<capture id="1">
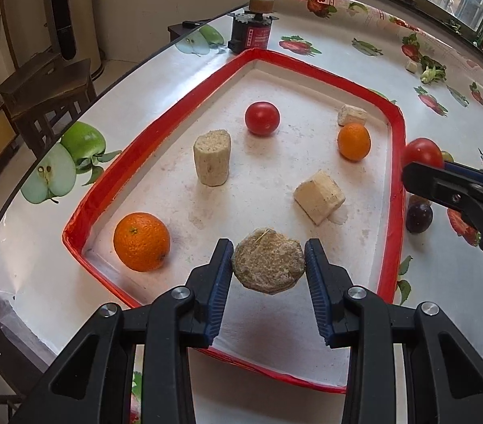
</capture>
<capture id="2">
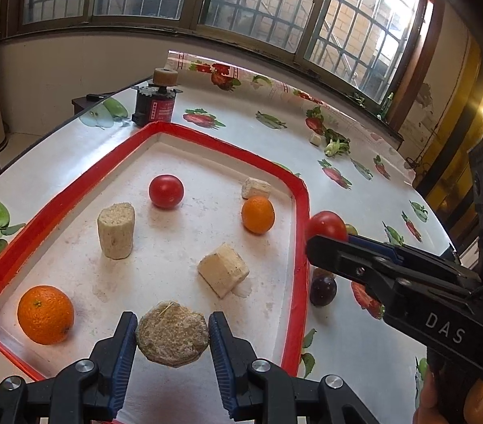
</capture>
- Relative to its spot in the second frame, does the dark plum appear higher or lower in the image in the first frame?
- higher
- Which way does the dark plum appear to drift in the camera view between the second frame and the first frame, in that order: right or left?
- right
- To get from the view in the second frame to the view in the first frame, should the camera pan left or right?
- left
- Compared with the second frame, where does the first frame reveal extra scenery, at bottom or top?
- bottom
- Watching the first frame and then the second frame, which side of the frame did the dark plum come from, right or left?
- right
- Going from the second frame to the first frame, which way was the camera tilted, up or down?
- down
